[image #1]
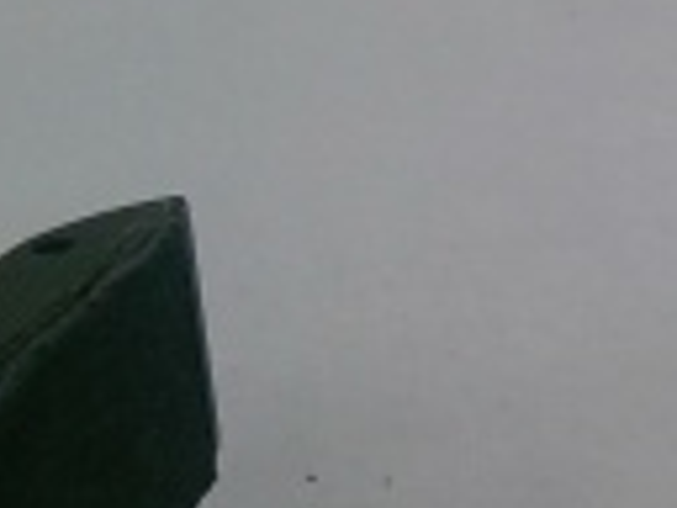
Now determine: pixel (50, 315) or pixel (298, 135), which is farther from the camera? pixel (298, 135)
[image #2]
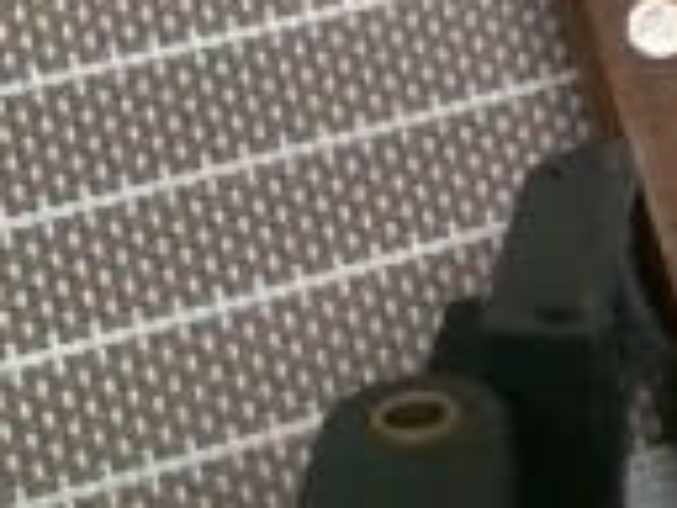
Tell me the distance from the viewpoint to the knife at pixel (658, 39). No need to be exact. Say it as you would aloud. nine centimetres
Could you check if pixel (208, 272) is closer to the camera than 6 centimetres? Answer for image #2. no
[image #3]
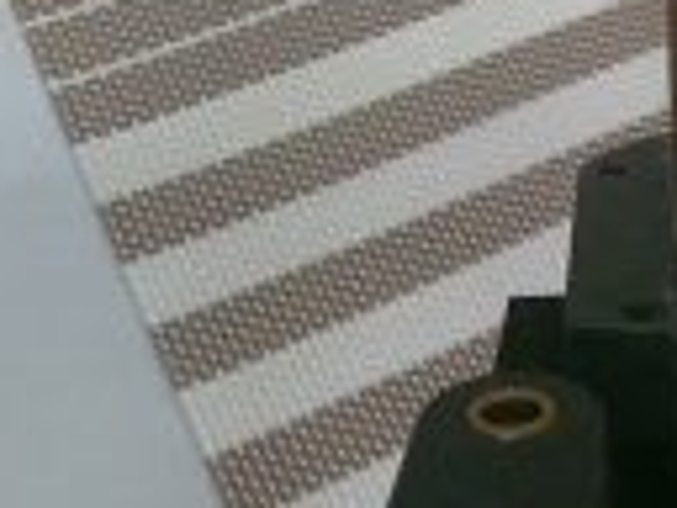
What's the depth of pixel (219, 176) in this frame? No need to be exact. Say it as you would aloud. twenty centimetres
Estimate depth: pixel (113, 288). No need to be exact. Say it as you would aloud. twenty centimetres
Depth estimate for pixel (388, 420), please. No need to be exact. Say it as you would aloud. eighteen centimetres
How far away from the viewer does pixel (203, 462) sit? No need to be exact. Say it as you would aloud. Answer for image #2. eleven centimetres
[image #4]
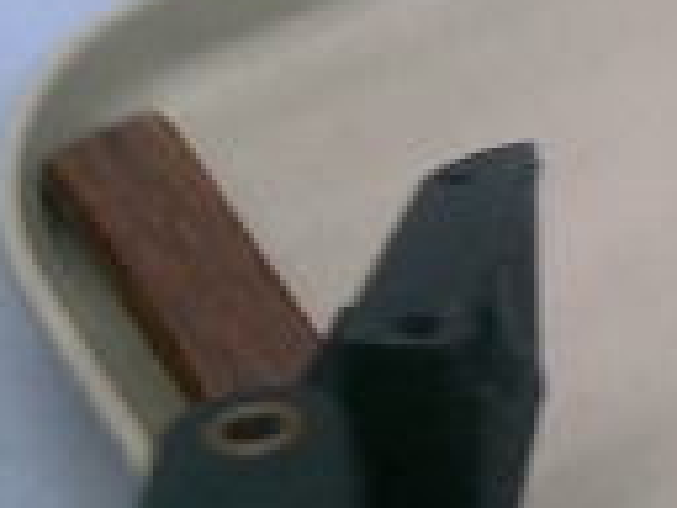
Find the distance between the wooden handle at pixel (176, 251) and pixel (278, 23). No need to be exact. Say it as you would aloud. five centimetres
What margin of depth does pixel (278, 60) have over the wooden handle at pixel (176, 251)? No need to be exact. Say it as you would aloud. three centimetres
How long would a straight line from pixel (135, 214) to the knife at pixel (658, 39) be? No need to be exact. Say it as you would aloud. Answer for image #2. five centimetres
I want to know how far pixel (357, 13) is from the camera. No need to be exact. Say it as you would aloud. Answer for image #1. twenty-four centimetres
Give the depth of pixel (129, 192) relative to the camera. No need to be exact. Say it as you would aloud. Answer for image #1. twenty centimetres
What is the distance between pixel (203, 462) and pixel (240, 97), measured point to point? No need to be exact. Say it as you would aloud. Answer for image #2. three centimetres
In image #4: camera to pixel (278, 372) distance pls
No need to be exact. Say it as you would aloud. thirteen centimetres
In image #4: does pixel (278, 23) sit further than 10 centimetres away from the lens yes
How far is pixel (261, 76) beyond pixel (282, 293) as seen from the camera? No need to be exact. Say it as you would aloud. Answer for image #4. three centimetres
